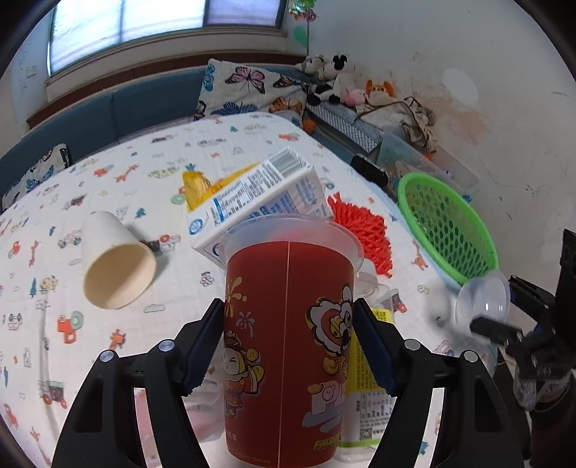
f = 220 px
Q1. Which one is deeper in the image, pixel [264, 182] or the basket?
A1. basket

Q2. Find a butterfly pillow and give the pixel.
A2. [248, 86]

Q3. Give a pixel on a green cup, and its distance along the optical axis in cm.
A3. not visible

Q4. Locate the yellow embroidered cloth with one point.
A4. yellow embroidered cloth not visible

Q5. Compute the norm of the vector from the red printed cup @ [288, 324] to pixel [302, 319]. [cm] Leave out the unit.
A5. 0.6

